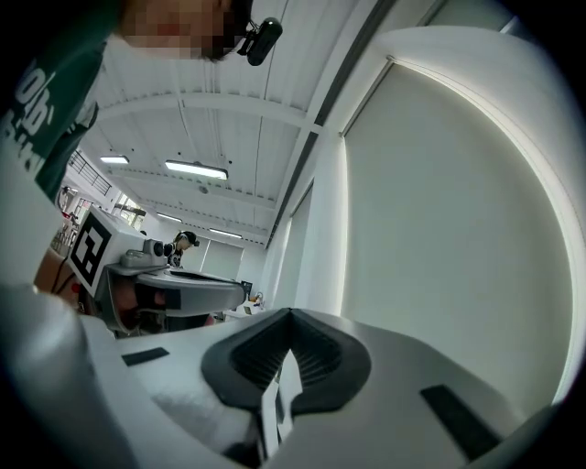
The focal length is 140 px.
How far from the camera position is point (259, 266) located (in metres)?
4.25

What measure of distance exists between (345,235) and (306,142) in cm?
128.3

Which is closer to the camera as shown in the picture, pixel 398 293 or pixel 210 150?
pixel 398 293

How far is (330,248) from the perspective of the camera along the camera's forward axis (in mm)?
732

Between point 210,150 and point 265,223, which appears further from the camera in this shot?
point 265,223

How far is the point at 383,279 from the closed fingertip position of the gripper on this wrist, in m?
0.49

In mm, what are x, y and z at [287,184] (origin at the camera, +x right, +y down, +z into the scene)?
(-86, -811, 1992)

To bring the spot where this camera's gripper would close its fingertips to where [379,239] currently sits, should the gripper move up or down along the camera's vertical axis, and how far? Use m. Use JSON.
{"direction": "up", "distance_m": 0.049}

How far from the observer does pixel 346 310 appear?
0.59 meters

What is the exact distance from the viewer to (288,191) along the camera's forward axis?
225.9 cm

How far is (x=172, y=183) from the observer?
7.596ft

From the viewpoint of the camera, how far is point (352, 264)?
2.163ft

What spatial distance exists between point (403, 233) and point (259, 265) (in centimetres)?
421.2

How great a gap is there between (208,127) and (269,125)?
2.746ft

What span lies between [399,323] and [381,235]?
13.20 inches

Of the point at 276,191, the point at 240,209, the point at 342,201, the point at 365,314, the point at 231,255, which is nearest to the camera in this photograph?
the point at 365,314

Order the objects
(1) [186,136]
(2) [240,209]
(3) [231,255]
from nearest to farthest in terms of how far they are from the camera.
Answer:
(1) [186,136]
(2) [240,209]
(3) [231,255]

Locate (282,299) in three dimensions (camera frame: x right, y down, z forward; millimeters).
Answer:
(-145, 795, 1701)

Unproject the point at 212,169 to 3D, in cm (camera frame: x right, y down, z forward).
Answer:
(-113.2, -96.3, 166.2)

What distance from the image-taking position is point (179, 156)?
69.73 inches

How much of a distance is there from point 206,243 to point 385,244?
5.28 meters

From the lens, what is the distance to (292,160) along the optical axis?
5.195 ft

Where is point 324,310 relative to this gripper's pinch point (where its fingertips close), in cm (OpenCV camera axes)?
(15.9, 29.8, 52.1)

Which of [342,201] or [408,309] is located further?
[342,201]

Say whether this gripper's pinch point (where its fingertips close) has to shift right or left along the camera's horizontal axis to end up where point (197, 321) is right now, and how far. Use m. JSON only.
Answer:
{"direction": "left", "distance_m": 0.104}

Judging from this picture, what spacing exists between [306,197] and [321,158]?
80.8 centimetres

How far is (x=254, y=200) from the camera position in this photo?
102.91 inches
